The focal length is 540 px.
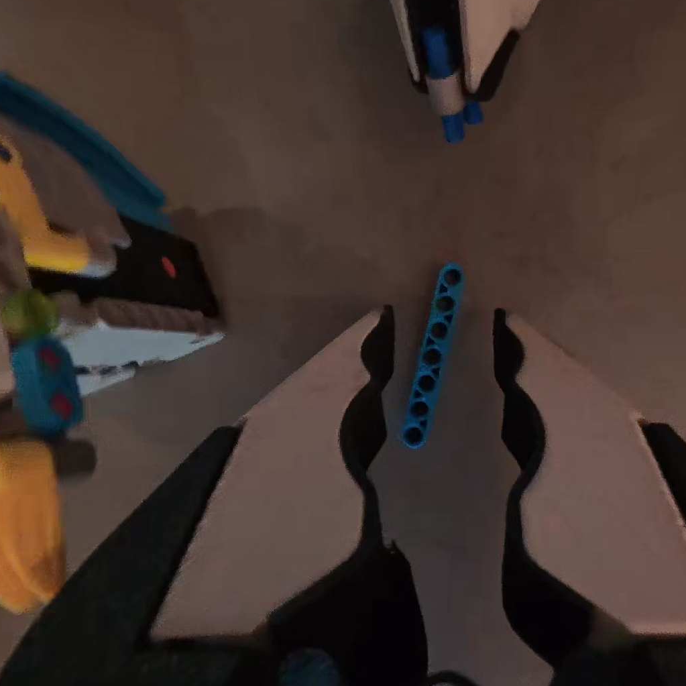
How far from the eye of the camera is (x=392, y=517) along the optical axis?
167 mm

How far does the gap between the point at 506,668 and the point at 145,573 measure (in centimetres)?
13.2

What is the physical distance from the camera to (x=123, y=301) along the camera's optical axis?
0.142 m

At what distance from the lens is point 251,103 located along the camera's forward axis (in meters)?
0.185

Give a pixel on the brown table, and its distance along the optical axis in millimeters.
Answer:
(645, 175), 148 millimeters

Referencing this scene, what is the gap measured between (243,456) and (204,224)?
11.5 centimetres

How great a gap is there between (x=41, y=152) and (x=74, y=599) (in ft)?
0.316

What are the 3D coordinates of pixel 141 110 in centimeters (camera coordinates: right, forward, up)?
(-6.0, 19.5, 7.4)

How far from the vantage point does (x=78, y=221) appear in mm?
125

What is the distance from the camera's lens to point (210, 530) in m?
0.078

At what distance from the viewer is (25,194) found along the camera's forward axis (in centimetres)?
11.4

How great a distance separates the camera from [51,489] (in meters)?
0.086

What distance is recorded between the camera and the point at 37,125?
0.492ft

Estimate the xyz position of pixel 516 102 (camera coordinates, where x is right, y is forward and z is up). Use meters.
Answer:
(0.054, 0.160, 0.073)
